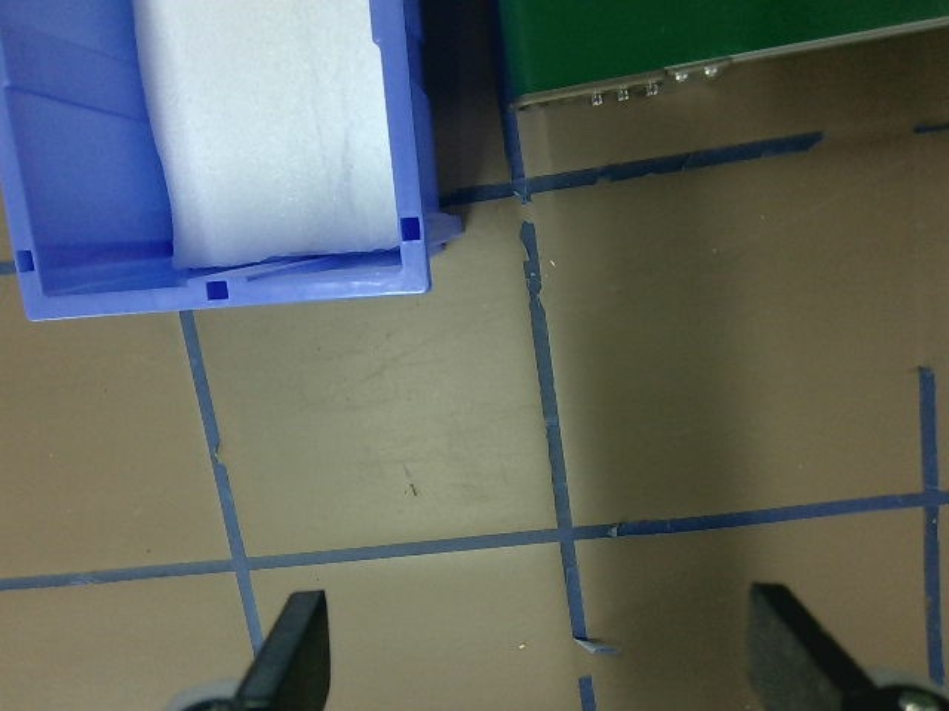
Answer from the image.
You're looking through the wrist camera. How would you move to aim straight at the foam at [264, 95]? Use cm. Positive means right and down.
-13.9, -18.2
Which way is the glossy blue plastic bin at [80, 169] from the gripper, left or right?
left
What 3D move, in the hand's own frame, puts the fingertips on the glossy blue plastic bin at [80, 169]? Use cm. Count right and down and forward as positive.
-22.1, -13.3, 21.1
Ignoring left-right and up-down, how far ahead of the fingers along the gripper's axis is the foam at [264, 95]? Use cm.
26.1
